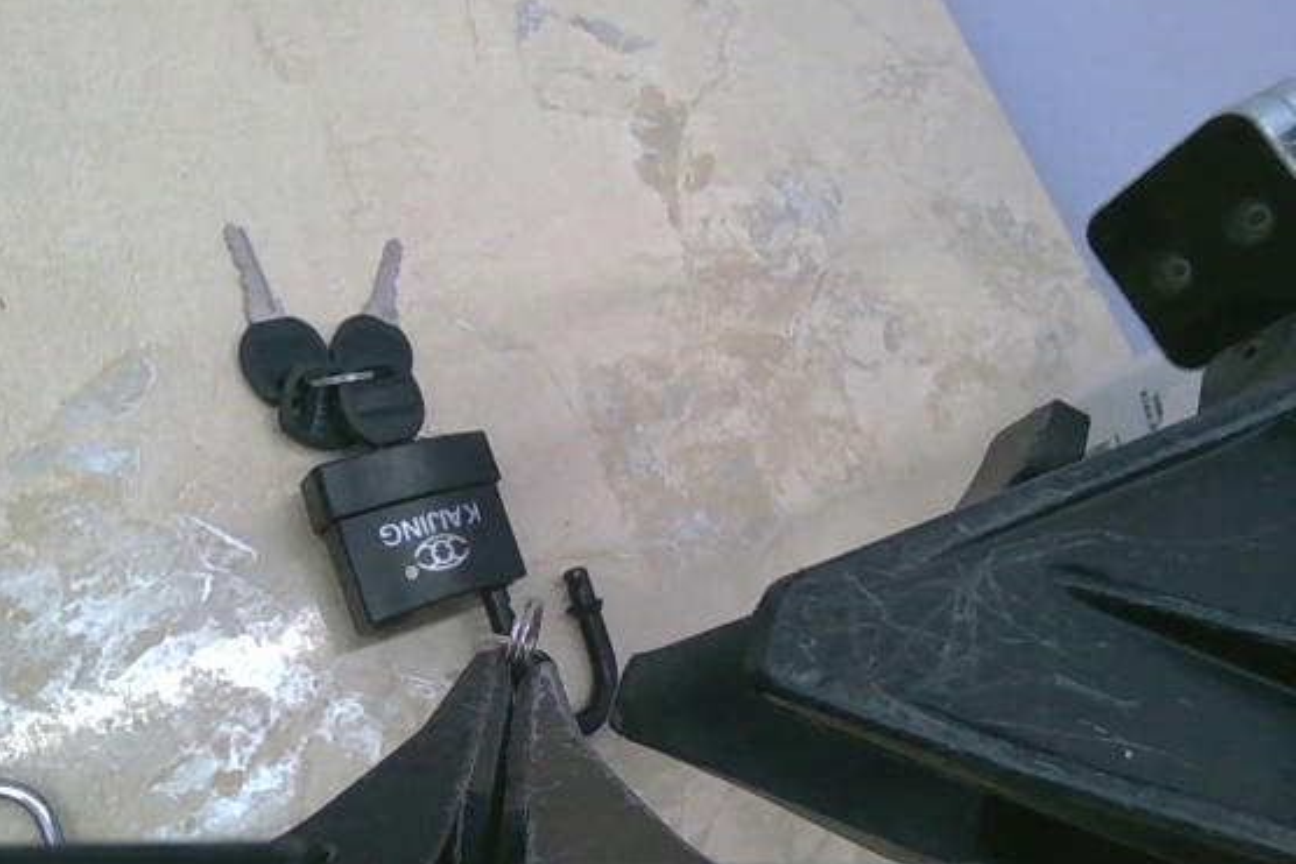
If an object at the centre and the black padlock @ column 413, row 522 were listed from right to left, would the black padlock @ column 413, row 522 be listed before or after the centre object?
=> After
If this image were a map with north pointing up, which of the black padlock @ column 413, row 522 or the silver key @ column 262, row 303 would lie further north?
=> The silver key
